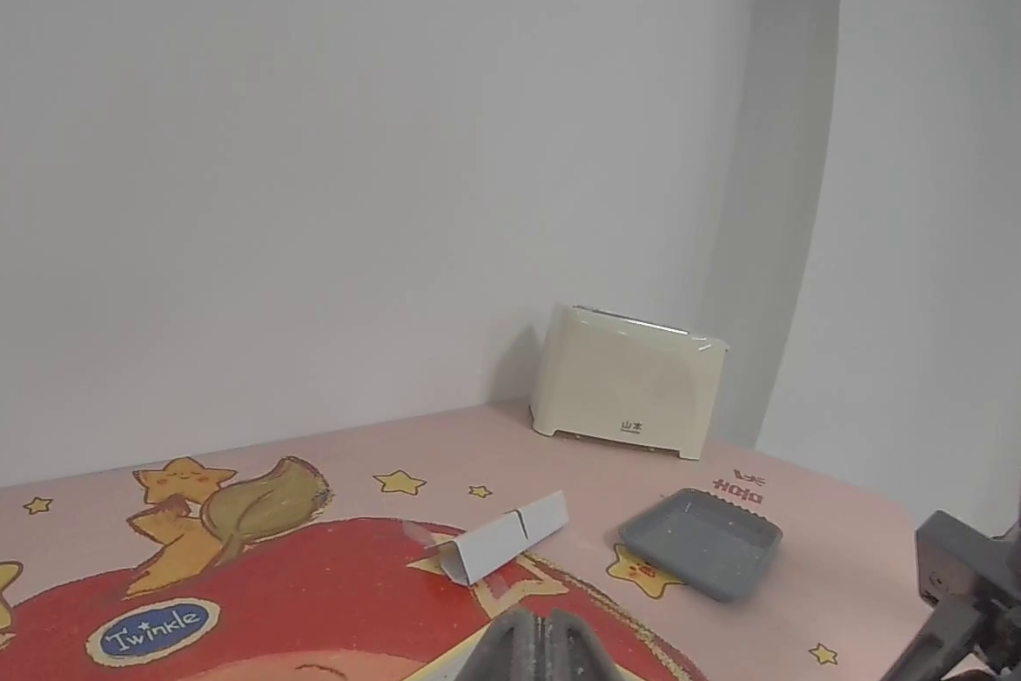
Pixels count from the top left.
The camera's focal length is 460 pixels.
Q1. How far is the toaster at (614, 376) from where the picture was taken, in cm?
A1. 56.4 cm

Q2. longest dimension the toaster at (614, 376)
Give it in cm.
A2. 23.5 cm

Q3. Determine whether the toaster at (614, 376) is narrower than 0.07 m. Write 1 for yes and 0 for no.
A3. 0

